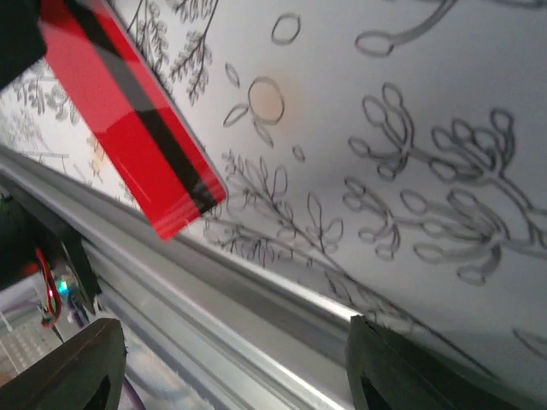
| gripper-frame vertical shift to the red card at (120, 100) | 54 millimeters up |
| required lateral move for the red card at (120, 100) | left |
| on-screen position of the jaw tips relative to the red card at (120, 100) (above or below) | below |
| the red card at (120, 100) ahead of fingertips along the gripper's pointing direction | 39 millimeters |
